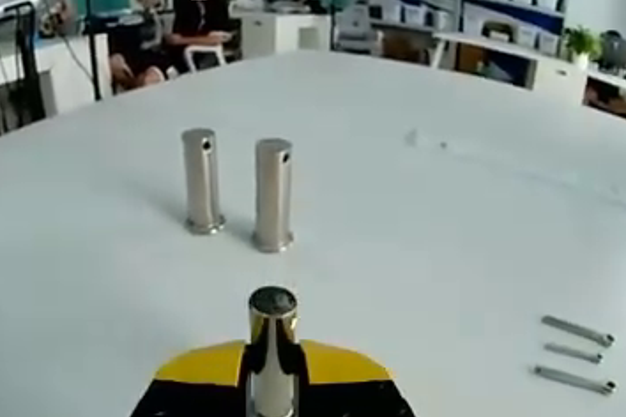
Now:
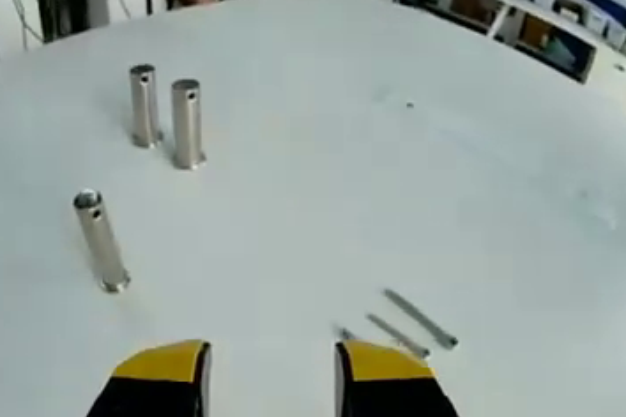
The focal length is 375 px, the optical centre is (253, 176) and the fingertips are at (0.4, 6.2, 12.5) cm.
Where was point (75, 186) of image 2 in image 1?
[142, 283]
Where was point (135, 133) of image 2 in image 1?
[189, 216]
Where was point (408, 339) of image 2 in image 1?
[582, 353]
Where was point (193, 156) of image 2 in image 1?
[281, 235]
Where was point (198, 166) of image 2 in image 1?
[287, 248]
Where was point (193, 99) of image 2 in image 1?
[286, 162]
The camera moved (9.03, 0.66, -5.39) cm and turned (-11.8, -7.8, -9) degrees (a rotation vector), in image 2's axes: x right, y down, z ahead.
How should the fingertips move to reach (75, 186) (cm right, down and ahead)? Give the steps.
Match in image 1: (142, 283)
Lens distortion: too large to triangulate
Depth: about 25.3 cm
Right of the camera: about -13.1 cm
Down from the camera: about 0.8 cm
From the fingertips = (right, down, depth) - fingertips = (-13.1, 0.8, 25.3) - (0.4, 6.2, 12.5) = (-13.5, -5.4, 12.8) cm
Would closing now pinch that exact spot? no
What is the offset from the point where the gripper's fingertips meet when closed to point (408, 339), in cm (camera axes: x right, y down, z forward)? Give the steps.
Match in image 1: (582, 353)
Lens distortion: too large to triangulate
Depth: about 17.4 cm
Right of the camera: about 8.2 cm
Down from the camera: about 8.7 cm
From the fingertips = (right, down, depth) - fingertips = (8.2, 8.7, 17.4) - (0.4, 6.2, 12.5) = (7.8, 2.5, 4.9) cm
Would closing now pinch that exact spot? no
